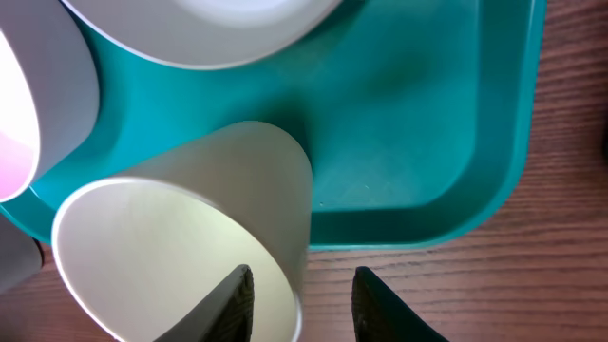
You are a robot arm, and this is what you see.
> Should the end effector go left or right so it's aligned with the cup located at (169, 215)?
Hmm, left.
